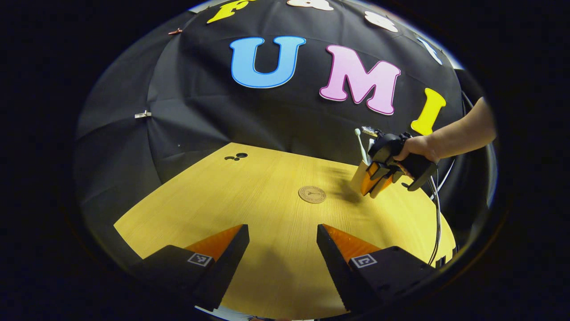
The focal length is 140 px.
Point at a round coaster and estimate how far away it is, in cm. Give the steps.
Position in the image: (311, 193)
Opposite edges: (298, 192), (325, 196)
Span in the image = sqrt((325 - 298)^2 + (196 - 192)^2) = 27 px
Real span: about 8.8 cm
Distance from the camera = focal length * real span / span in the image = 140 * 8.8 / 27 = 45.6 cm
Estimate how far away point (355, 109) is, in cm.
53.3
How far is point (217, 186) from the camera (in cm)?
40.0
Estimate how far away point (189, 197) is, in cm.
32.2
